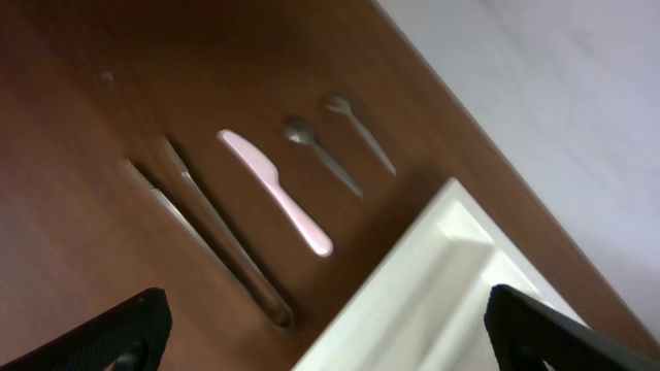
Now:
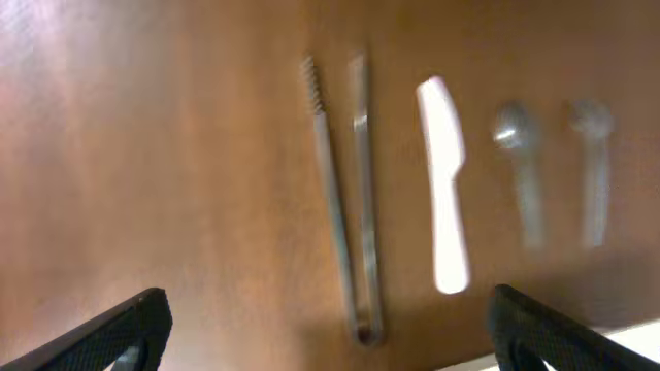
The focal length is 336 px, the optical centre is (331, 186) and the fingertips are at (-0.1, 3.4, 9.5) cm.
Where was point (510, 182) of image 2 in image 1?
[318, 163]
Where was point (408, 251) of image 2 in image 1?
[280, 245]
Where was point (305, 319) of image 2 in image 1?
[237, 341]
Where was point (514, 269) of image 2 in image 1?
[359, 217]
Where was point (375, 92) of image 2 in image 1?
[189, 158]
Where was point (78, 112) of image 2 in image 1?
out of view
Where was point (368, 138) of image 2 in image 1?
[199, 188]
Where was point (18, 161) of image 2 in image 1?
out of view
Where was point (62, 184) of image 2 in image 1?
out of view
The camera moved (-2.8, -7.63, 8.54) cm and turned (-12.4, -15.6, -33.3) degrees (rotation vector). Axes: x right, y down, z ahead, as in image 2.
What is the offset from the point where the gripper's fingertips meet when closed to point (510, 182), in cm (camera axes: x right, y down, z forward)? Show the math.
Same point in image 1: (318, 163)
Lens distortion: small
Corrected for the turn = (318, 163) rotated by (12.4, 15.6, 33.3) degrees = (445, 113)
Shift in y = 113 - 182 = -69 px
Pixels from centre = 113 - 186 = -73 px
Depth = (focal length · move down - pixels from centre · move ahead) / shift = (336 · (-7.63) - (-73) · 8.54) / (-69) = (-2563.68 - (-623.42)) / (-69) = -1940.26 / (-69) = 28.1 cm
Right of the camera ≈ 15.2 cm
Down from the camera ≈ -0.3 cm
From the fingertips = (right, down, depth) - fingertips = (15.2, -0.3, 28.1) - (-0.1, 3.4, 9.5) = (15.3, -3.7, 18.6) cm
Between the fingers? no
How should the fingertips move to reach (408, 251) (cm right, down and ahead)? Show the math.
Same point in image 1: (280, 245)
Lens distortion: small
Corrected for the turn = (280, 245) rotated by (12.4, 15.6, 33.3) degrees = (364, 164)
Shift in y = 164 - 251 = -87 px
Pixels from centre = 164 - 186 = -22 px
Depth = (focal length · move down - pixels from centre · move ahead) / shift = (336 · (-7.63) - (-22) · 8.54) / (-87) = (-2563.68 - (-187.88)) / (-87) = -2375.8 / (-87) = 27.3 cm
Right of the camera = (x - centre x) · depth / focal length = (408 - 331) · 27.3 / 336 = 6.3 cm
Down from the camera = (y - centre y) · depth / focal length = (251 - 186) · 27.3 / 336 = 5.3 cm
From the fingertips = (right, down, depth) - fingertips = (6.3, 5.3, 27.3) - (-0.1, 3.4, 9.5) = (6.4, 1.9, 17.8) cm
Between the fingers? no
